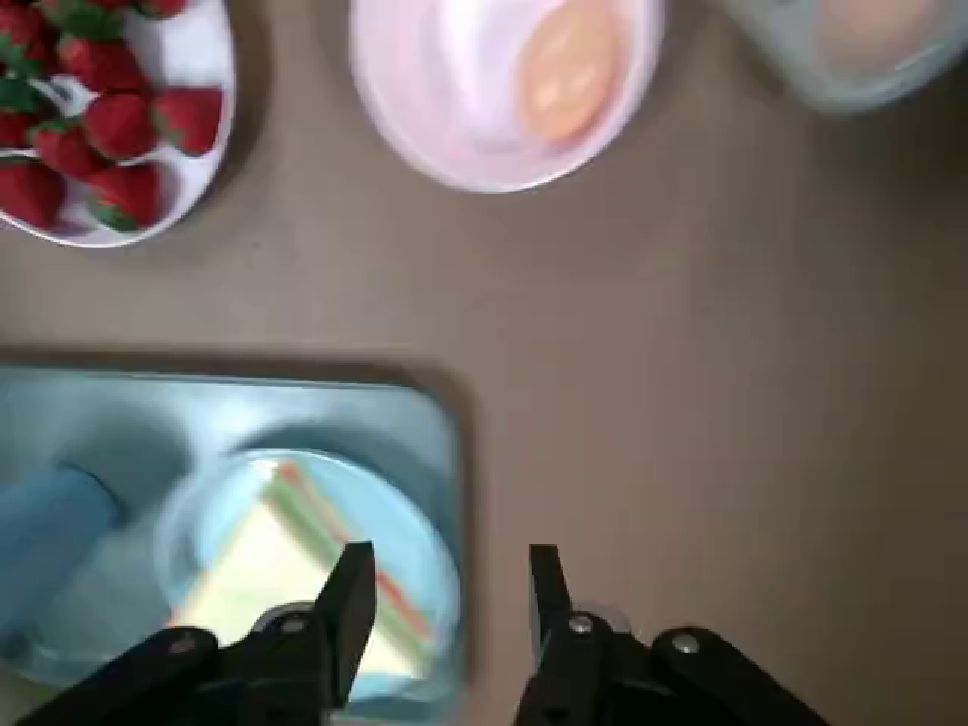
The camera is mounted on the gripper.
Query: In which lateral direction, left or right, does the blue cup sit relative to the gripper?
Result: left
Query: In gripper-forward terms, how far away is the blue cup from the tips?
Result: 18.3 cm
